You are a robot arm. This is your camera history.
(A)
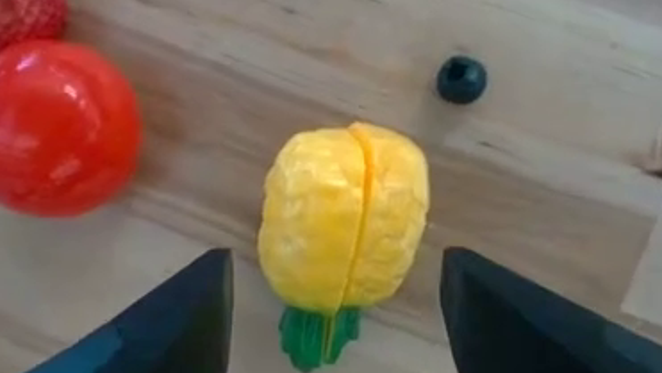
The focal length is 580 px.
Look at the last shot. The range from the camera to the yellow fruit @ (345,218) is 15.8 centimetres.
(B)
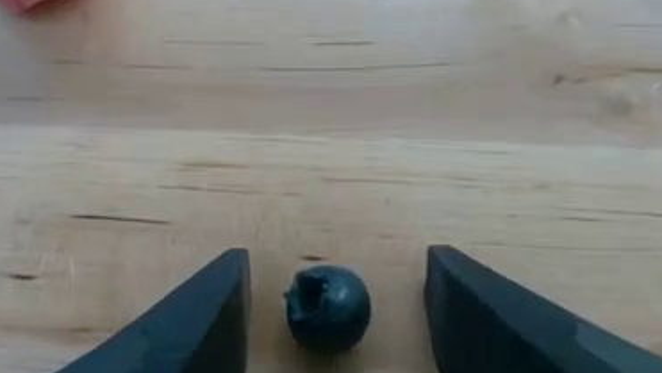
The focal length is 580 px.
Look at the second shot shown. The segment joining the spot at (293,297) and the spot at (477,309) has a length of 3.2 centimetres.
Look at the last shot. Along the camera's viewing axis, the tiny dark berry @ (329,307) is 9.8 centimetres out.
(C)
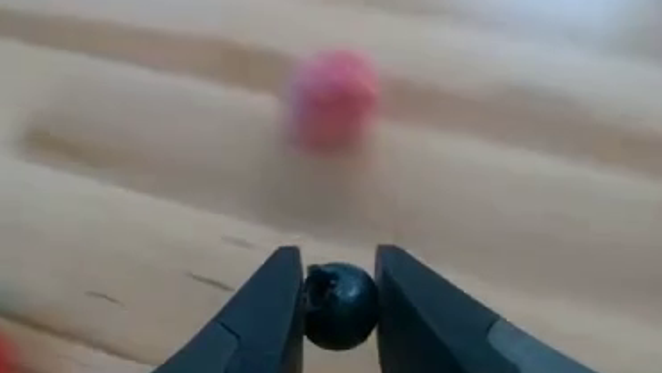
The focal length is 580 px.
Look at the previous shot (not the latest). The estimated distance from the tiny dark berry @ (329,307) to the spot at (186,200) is 3.9 centimetres.
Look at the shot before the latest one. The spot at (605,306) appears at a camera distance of 11.1 centimetres.
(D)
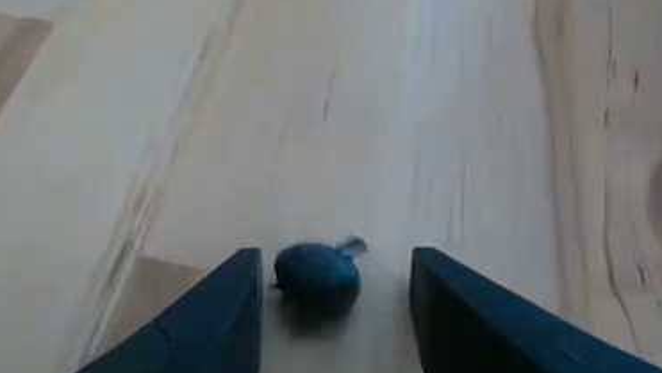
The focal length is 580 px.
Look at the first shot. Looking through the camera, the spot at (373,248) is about 16.2 centimetres away.
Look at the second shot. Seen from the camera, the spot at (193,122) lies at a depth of 12.3 centimetres.
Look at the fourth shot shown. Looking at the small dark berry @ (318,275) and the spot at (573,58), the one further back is the spot at (573,58).
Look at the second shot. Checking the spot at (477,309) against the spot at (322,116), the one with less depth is the spot at (477,309).
